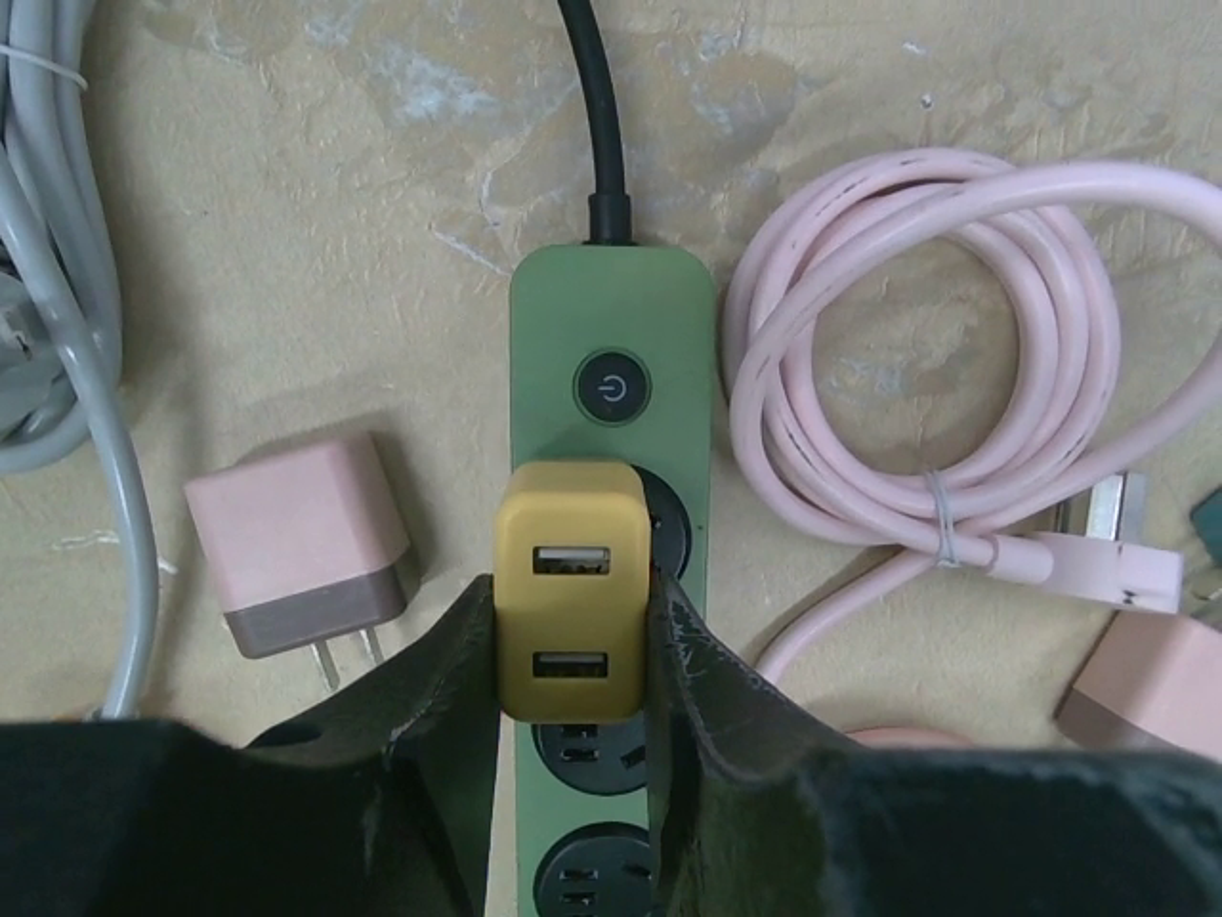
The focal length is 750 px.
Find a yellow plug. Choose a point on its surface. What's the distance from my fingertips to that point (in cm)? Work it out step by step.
Where the fingertips would meet: at (579, 590), depth ≈ 14.8 cm
Yellow plug: at (569, 583), depth ≈ 12.2 cm
Ahead = object depth − fingertip depth = 12.2 − 14.8 = -2.6 cm
Right of the fingertips ≈ 0.0 cm
Down from the fingertips ≈ -0.5 cm
Straight-line distance = √(ahead² + right² + down²) = √((-2.6)² + 0.0² + (-0.5)²) = 2.6 cm
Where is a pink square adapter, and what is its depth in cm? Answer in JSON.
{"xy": [302, 535], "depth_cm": 16.7}
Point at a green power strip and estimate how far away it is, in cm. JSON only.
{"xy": [613, 325], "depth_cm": 16.3}
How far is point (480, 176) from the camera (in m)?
0.183
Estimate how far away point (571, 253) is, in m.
0.160
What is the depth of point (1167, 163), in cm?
19.5
